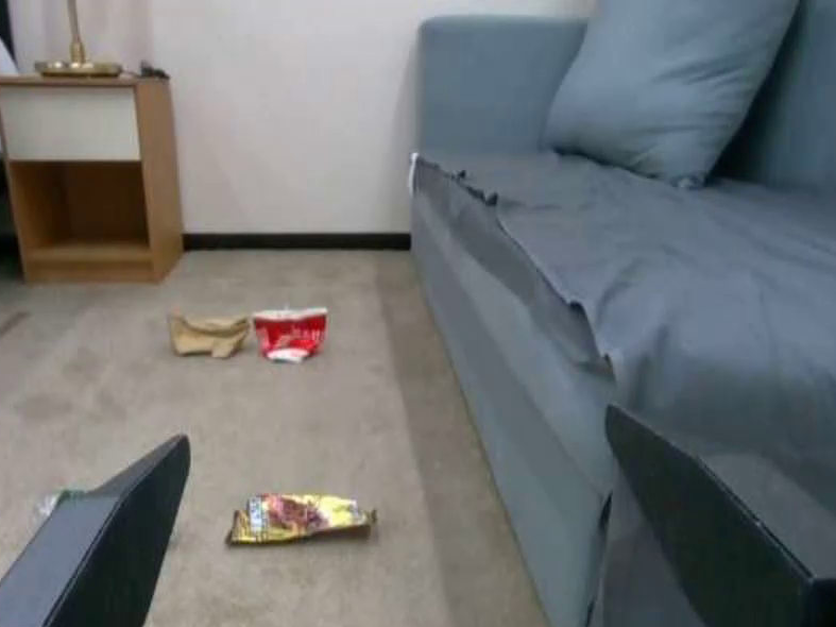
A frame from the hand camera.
Where in the image do you see the yellow-red snack wrapper, and how far from the camera (in inches)? (Use 'not visible' if it's out of view.)
Answer: <300, 517>, 28.9 in
